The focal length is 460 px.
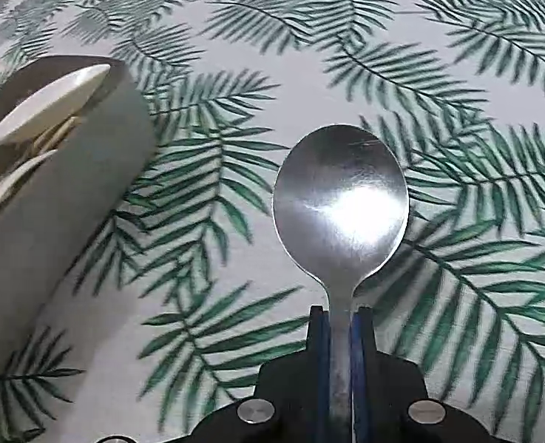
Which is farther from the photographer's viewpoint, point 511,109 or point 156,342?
point 511,109

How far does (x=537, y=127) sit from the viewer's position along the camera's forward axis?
0.224 metres

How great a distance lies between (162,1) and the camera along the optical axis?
433 millimetres

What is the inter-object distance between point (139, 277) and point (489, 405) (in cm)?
16.4

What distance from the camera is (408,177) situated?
0.720ft

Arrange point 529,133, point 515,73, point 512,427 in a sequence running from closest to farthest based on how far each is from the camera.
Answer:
point 512,427, point 529,133, point 515,73

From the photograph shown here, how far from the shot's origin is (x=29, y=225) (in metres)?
0.195

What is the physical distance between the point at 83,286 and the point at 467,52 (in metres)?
0.282

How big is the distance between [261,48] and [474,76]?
155 mm

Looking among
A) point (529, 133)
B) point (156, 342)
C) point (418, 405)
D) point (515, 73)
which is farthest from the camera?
point (515, 73)

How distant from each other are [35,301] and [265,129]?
0.160 m

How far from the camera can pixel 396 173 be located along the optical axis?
0.460 feet

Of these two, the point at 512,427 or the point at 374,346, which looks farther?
the point at 512,427

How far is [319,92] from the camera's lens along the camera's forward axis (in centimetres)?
27.6

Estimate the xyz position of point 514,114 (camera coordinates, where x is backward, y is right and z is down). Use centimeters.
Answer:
(-23.4, 14.0, -6.3)

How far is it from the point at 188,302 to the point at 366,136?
0.356 feet

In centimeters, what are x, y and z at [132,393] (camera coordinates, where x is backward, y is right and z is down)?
(-17.7, -6.1, 7.2)

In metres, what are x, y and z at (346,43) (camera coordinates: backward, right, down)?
(-0.310, 0.051, -0.129)

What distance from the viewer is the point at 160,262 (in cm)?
21.7

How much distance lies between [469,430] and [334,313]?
67 millimetres

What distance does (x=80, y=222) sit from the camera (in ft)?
0.742

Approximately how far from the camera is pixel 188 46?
13.81 inches

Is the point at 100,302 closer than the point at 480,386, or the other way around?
the point at 480,386
